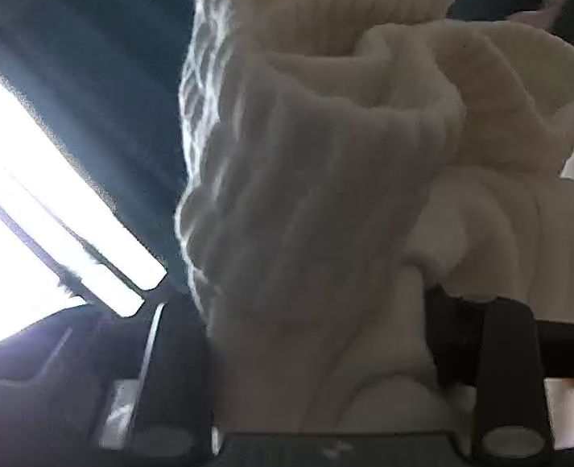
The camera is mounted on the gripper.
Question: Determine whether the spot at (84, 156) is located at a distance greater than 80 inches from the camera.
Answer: no

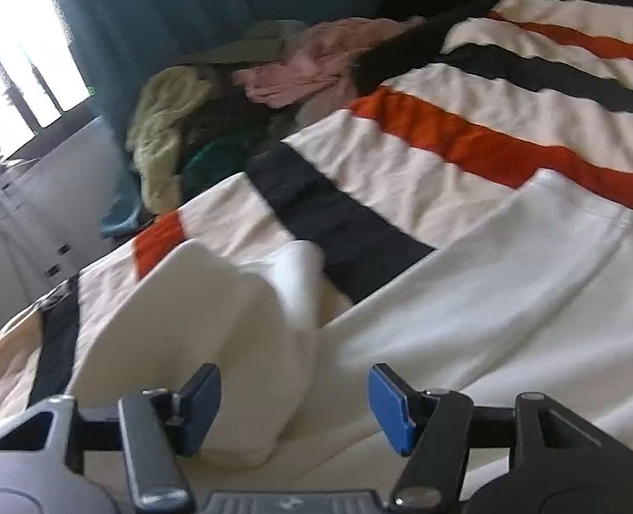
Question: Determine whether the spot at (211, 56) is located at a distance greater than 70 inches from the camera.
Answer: no

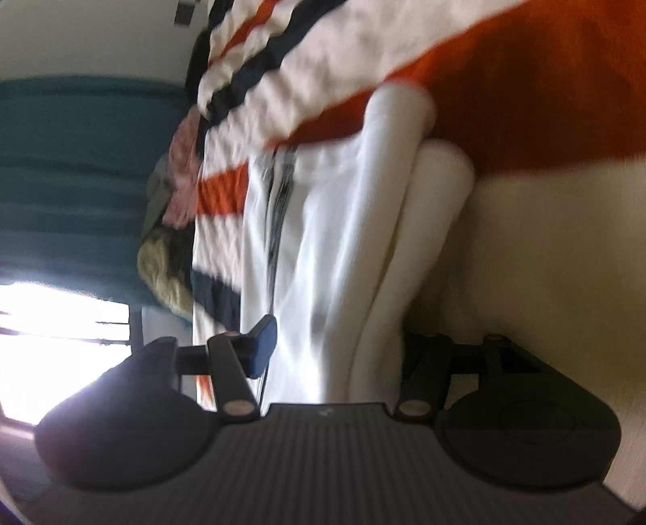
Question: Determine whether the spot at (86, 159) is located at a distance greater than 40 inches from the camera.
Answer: yes

